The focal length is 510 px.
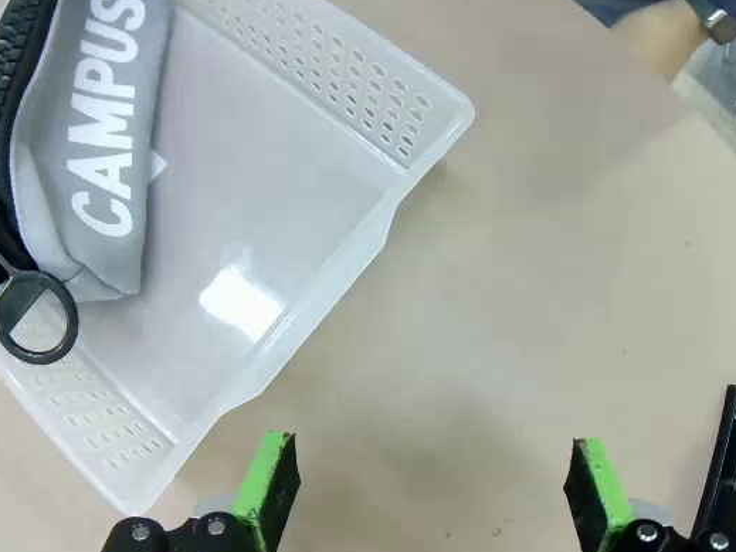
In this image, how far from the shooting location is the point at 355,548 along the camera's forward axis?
0.779ft

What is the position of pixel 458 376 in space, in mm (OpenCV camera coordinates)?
(46, 52, 257)

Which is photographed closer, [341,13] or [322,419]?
[341,13]

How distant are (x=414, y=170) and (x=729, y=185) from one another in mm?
251

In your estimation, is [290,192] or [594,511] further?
[290,192]

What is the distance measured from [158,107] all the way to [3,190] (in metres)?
0.126

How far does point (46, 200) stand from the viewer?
0.617ft

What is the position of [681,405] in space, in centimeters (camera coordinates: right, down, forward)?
(18.7, 7.7, 26.0)

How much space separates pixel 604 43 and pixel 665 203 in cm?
12.1

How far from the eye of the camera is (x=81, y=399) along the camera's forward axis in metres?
0.207

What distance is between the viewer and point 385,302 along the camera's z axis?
0.860 feet

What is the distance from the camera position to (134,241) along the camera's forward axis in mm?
236

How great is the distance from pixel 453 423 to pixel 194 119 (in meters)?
0.219

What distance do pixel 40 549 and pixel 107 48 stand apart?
283 millimetres

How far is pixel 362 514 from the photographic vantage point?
241 millimetres

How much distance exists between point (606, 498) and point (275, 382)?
181mm

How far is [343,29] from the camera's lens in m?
0.207

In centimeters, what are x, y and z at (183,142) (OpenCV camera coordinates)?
(-10.5, -7.5, 27.1)

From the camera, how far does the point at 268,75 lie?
280 millimetres

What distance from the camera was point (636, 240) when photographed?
0.278 metres

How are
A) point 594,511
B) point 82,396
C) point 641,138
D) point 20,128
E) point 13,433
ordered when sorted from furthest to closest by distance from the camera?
point 641,138 → point 13,433 → point 82,396 → point 20,128 → point 594,511

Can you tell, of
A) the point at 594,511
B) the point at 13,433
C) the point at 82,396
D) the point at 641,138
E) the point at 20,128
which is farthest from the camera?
the point at 641,138

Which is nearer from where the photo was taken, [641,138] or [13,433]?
[13,433]
